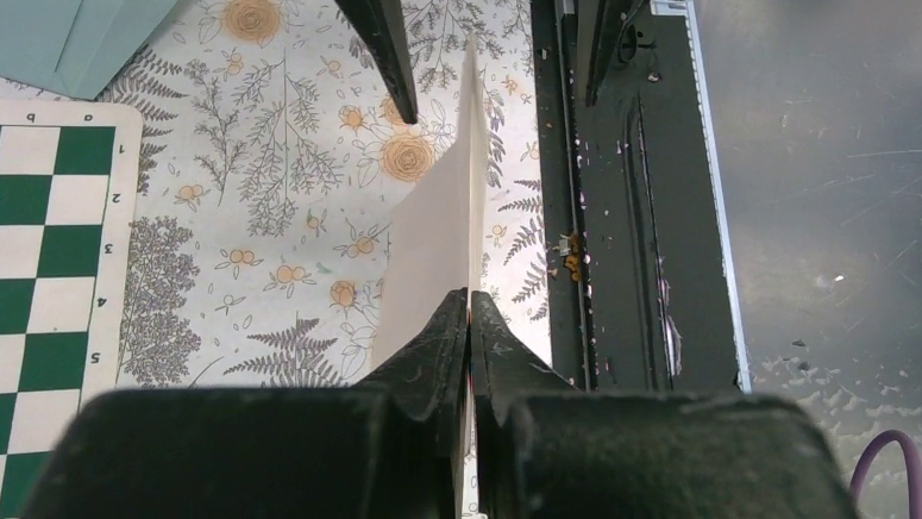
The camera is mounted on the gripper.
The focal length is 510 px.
What's the lateral misalignment of the teal envelope at column 69, row 4 relative to the jaws? -> Left 312 mm.
